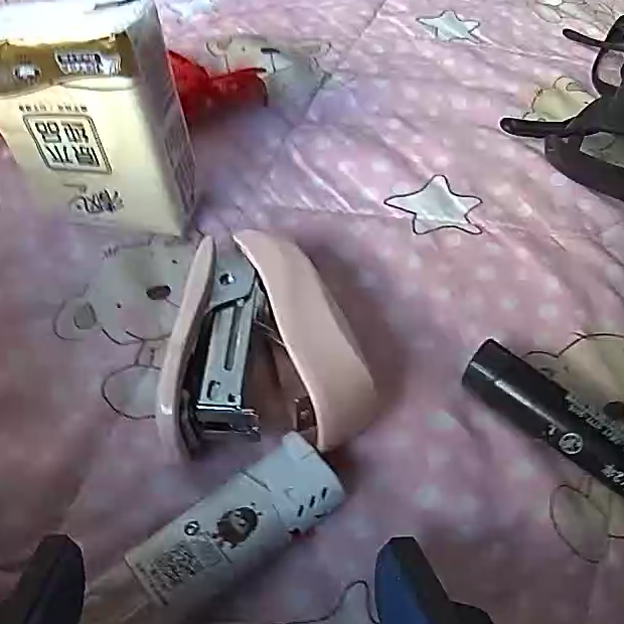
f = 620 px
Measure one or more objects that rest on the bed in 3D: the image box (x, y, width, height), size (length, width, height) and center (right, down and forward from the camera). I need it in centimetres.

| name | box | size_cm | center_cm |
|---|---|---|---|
| pink stapler | [156, 230, 221, 224] | [5.4, 4.4, 2.3] | [-0.9, 0.8, 14.5] |

